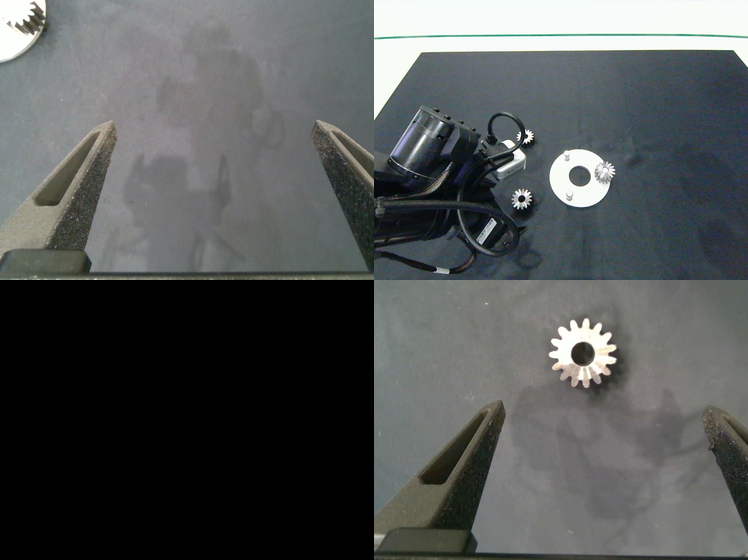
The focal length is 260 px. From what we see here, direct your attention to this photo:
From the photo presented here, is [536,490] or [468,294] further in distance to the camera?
[536,490]

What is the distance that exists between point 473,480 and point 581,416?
0.117 m

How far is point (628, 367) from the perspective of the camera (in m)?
0.183

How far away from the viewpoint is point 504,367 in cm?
18.7

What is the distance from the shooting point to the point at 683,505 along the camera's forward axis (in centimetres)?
21.6

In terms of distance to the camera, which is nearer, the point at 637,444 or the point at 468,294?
the point at 468,294

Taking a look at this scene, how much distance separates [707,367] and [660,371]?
0.115ft

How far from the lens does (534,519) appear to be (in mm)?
225

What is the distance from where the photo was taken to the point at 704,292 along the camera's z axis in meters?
0.166

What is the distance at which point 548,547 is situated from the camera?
0.763 feet

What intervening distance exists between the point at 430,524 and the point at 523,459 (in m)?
0.142

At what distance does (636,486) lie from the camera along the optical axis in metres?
0.212

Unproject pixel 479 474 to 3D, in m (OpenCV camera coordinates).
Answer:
(-0.030, 0.020, 0.098)

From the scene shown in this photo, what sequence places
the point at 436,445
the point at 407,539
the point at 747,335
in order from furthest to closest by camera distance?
the point at 436,445, the point at 747,335, the point at 407,539

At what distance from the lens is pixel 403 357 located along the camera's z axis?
0.188 metres

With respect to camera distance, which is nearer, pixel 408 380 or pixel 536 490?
pixel 408 380

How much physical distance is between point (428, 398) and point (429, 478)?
0.427 ft

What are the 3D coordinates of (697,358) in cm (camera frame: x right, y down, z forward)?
(10.0, -4.5, 17.9)

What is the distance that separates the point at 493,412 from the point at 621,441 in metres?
0.117

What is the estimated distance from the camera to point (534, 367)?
0.186m

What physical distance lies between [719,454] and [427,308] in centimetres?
19.5

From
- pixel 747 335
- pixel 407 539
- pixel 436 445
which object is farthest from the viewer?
pixel 436 445

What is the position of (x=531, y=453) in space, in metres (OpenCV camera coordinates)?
(-0.023, 0.027, 0.207)
